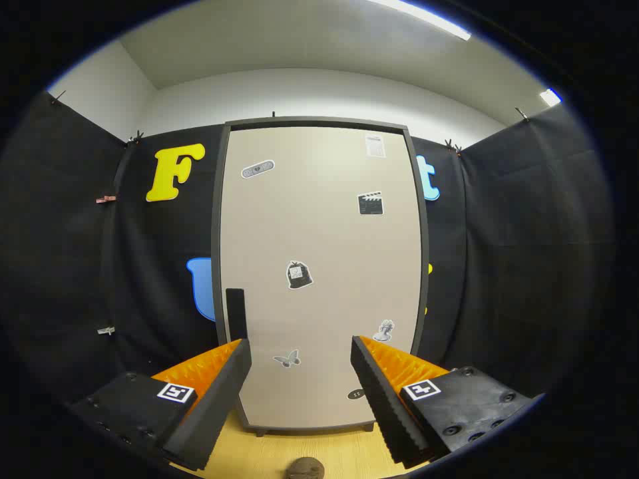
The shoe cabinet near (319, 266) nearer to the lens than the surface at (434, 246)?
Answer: Yes
